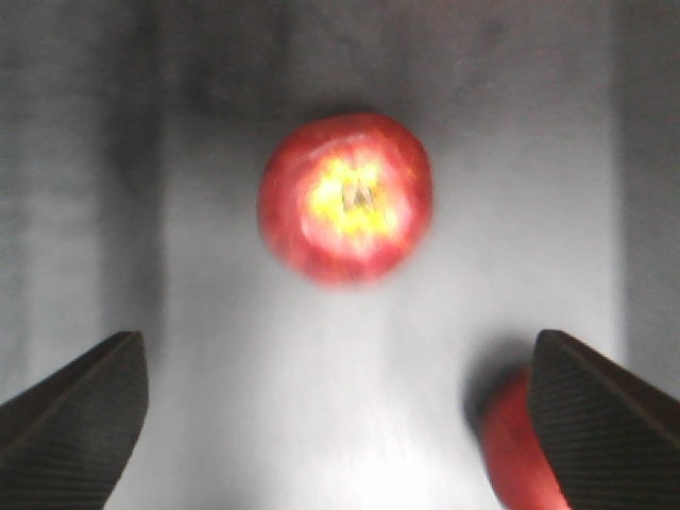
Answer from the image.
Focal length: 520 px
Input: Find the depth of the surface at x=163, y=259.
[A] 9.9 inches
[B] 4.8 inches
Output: A
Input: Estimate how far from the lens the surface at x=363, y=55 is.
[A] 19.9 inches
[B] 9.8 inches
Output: B
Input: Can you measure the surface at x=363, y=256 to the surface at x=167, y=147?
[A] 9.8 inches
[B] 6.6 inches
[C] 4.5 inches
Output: C
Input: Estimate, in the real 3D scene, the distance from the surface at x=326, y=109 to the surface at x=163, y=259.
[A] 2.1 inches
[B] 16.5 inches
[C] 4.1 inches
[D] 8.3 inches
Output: C
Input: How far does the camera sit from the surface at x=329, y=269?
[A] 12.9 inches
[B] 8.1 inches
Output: B
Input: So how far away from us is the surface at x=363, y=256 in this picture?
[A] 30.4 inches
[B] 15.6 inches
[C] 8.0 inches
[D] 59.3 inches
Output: C
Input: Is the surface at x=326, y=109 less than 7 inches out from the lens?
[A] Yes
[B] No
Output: B
